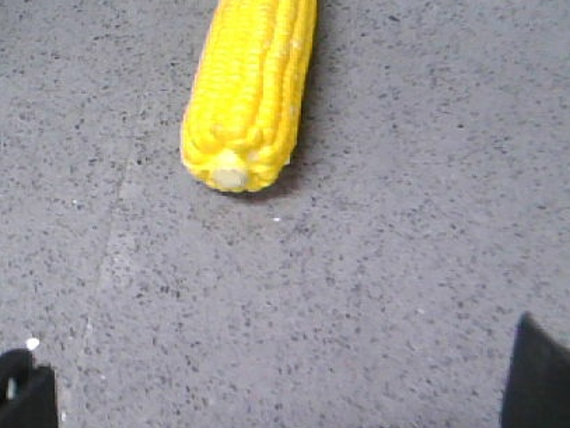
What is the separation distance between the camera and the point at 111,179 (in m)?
0.32

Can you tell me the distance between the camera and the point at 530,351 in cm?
10.9

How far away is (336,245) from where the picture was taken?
0.30m

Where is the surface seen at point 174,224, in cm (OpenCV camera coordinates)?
(-4.9, 0.5, 30.3)

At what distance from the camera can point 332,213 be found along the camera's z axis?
12.01 inches

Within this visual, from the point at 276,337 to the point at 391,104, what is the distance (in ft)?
0.43

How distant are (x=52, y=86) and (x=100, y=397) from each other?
0.16m

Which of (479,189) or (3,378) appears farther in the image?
(479,189)

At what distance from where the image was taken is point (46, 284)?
0.952ft

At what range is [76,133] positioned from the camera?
0.33 m

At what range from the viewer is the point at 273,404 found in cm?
26.4

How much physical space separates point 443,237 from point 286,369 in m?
0.09

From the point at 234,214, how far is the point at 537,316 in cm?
13.2

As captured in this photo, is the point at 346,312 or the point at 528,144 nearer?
the point at 346,312

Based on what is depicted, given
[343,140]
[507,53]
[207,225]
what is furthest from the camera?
[507,53]

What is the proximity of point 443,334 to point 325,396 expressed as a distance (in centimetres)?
5.3

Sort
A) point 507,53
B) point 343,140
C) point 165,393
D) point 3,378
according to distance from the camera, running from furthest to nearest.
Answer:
1. point 507,53
2. point 343,140
3. point 165,393
4. point 3,378

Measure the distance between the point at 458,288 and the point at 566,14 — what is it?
0.17m

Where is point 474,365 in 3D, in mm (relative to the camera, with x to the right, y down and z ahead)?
(73, 59, 271)

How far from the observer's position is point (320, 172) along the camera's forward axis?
316 millimetres

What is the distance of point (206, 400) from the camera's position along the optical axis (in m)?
0.27

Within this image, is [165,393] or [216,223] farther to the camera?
[216,223]

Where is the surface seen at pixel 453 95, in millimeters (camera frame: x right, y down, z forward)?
(81, -57, 336)
